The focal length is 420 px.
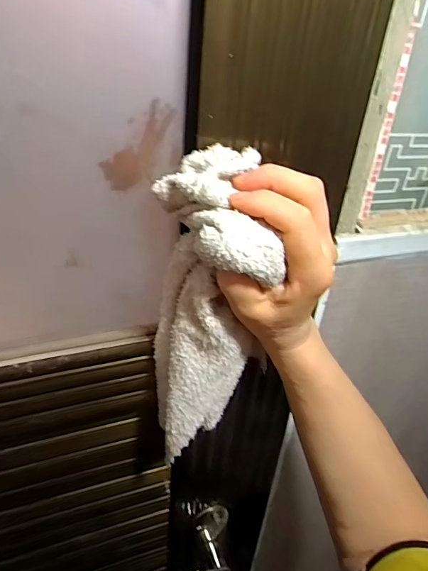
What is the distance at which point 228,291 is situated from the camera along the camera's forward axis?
27.6cm

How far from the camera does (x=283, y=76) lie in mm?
274

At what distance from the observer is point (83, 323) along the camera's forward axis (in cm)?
34.2

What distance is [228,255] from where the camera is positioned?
246 millimetres

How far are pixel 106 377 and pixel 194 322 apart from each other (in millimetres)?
105

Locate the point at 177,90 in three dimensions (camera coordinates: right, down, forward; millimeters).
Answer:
(-24, -124, 269)

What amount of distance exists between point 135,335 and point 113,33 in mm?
216

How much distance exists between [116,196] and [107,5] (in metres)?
0.11

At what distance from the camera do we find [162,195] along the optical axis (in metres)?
0.28

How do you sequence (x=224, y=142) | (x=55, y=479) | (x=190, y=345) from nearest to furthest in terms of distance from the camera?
(x=224, y=142) → (x=190, y=345) → (x=55, y=479)

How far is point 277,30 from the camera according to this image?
10.13 inches

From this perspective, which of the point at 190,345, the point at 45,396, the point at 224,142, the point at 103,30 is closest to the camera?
the point at 103,30

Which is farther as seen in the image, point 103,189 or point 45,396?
point 45,396

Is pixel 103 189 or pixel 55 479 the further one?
pixel 55 479

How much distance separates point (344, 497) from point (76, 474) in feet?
0.87

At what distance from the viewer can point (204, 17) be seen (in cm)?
24.1

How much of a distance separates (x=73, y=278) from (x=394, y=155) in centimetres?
30.3

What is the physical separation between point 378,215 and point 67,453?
38.1 cm

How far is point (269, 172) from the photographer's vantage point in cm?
26.6

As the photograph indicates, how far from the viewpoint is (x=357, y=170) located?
36.1 cm

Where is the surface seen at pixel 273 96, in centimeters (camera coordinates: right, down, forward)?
(3.9, -12.5, 27.9)

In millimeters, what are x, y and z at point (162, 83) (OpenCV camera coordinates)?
(-32, -126, 263)

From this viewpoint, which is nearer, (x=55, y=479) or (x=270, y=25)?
(x=270, y=25)
